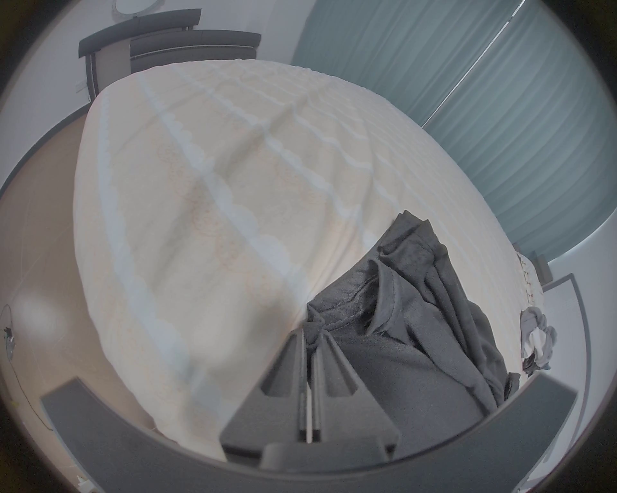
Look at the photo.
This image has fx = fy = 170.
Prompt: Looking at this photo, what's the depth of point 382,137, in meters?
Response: 0.29m

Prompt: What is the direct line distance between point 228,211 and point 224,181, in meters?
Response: 0.03m

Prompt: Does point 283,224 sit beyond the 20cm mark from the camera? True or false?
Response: False

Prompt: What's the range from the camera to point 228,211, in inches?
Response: 4in

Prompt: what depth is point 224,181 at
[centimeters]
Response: 11cm

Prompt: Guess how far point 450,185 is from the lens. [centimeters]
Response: 36cm

